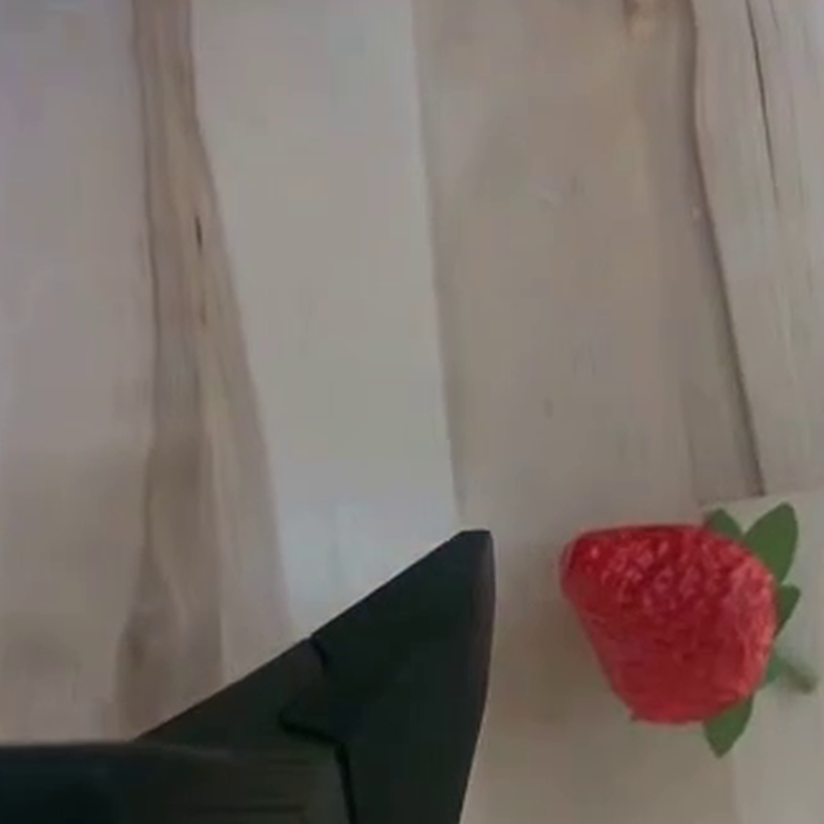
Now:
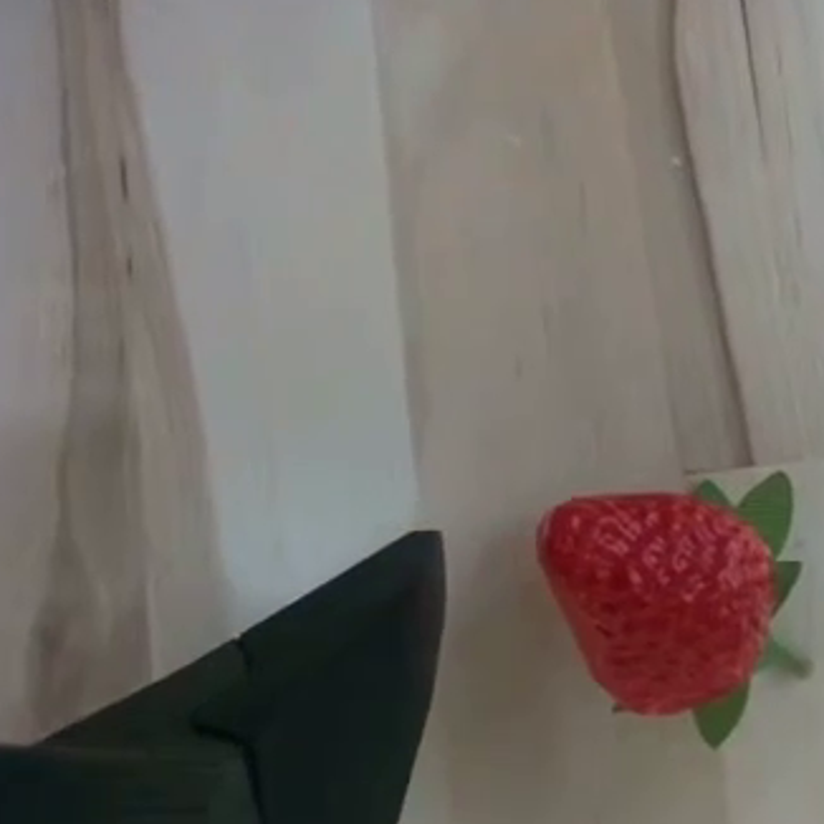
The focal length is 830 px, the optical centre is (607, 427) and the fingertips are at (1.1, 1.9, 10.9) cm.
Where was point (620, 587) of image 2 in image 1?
[633, 611]
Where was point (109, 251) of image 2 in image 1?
[186, 299]
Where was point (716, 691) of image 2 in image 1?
[723, 704]
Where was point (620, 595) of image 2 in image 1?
[633, 618]
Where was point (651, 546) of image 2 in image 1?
[661, 574]
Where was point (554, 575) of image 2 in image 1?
[575, 599]
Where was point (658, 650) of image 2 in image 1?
[668, 667]
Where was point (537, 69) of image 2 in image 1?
[568, 131]
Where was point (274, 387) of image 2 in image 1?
[330, 420]
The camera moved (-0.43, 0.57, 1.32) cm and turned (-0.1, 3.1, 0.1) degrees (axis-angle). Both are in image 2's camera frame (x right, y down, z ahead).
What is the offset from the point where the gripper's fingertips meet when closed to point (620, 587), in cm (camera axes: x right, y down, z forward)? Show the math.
Match in image 1: (633, 611)
Lens distortion: small
Corrected for the turn = (633, 611) rotated by (0.1, -3.1, -0.1) degrees = (588, 609)
Parallax in x = 588 - 620 = -32 px
Pixels from centre = 588 - 607 = -19 px
Depth = (focal length · move right - pixels from centre · move ahead) / parallax = (830 · (-0.43) - (-19) · 1.32) / (-32) = (-356.9 - (-25.08)) / (-32) = -331.82 / (-32) = 10.4 cm
Right of the camera = (x - centre x) · depth / focal length = (620 - 607) · 10.4 / 830 = 0.2 cm
Down from the camera = (y - centre y) · depth / focal length = (587 - 427) · 10.4 / 830 = 2.0 cm
From the fingertips = (right, down, depth) - fingertips = (0.2, 2.0, 10.4) - (1.1, 1.9, 10.9) = (-0.9, 0.1, -0.5) cm
Is that point where the fingertips would close? yes
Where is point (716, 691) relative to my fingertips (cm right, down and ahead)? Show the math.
Match in image 1: (723, 704)
Lens distortion: small
Corrected for the turn = (723, 704) rotated by (0.1, -3.1, -0.1) degrees = (678, 701)
Parallax in x = 678 - 716 = -38 px
Pixels from centre = 678 - 607 = 71 px
Depth = (focal length · move right - pixels from centre · move ahead) / parallax = (830 · (-0.43) - 71 · 1.32) / (-38) = (-356.9 - 93.72) / (-38) = -450.62 / (-38) = 11.9 cm
Right of the camera = (x - centre x) · depth / focal length = (716 - 607) · 11.9 / 830 = 1.6 cm
Down from the camera = (y - centre y) · depth / focal length = (691 - 427) · 11.9 / 830 = 3.8 cm
From the fingertips = (right, down, depth) - fingertips = (1.6, 3.8, 11.9) - (1.1, 1.9, 10.9) = (0.5, 1.9, 1.0) cm
Is that point where the fingertips would close? no
